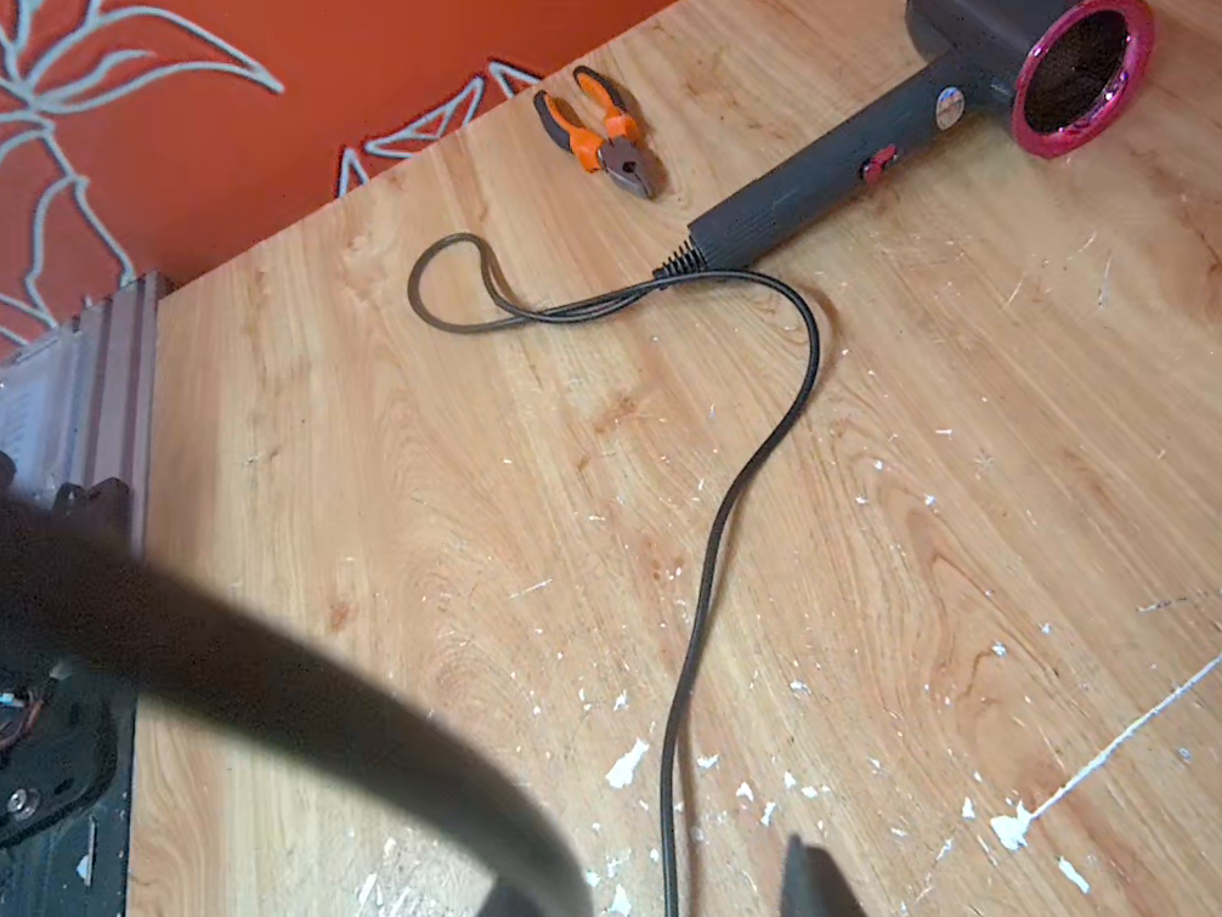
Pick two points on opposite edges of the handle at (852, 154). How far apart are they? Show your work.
Real size ≈ 16.4 cm
Edges: (698, 258), (972, 75)
Size in the image = sqrt((972 - 698)^2 + (258 - 75)^2) = 329 px
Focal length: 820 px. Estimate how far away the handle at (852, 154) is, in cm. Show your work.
Depth = focal length * real size / size in the image = 820 * 16.4 / 329 = 40.9 cm
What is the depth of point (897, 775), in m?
0.292
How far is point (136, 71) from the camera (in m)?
0.570
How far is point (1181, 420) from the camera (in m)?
0.330
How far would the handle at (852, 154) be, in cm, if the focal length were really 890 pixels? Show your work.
Depth = focal length * real size / size in the image = 890 * 16.4 / 329 = 44.4 cm
